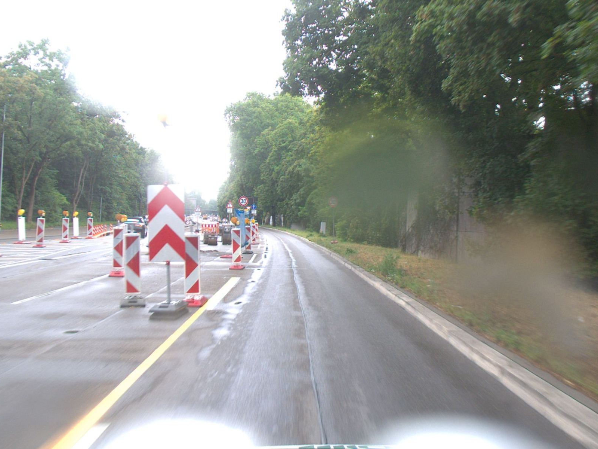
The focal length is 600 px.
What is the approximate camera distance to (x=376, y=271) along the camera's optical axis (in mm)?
17417

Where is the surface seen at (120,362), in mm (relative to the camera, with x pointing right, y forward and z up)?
(-1949, 6643, -1427)

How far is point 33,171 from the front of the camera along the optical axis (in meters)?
57.5

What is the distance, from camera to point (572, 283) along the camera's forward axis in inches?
530

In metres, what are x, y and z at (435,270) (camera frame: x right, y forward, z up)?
(3.80, 16.74, -1.22)

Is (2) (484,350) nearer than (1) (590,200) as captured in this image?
Yes

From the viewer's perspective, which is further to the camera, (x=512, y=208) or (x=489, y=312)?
(x=512, y=208)

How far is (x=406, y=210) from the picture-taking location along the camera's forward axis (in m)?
35.6

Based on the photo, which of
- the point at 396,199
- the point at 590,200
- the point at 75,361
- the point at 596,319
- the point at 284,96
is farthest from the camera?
the point at 396,199

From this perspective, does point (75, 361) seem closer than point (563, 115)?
Yes

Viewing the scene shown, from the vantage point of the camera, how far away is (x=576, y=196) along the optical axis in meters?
12.3

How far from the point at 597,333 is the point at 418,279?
6.20 m

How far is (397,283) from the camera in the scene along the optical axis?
46.7 ft

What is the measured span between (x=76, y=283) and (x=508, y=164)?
38.8 ft

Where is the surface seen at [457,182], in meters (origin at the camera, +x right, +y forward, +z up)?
(5.34, 20.13, 1.35)

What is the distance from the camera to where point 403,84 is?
59.5 ft

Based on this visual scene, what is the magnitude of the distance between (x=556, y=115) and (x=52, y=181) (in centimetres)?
5919

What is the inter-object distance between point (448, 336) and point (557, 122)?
6708 millimetres

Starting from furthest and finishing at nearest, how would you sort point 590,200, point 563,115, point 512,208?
point 512,208
point 563,115
point 590,200

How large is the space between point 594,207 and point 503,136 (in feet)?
16.5

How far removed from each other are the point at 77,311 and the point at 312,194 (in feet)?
207

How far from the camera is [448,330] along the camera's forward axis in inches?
324

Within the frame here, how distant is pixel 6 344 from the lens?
748cm
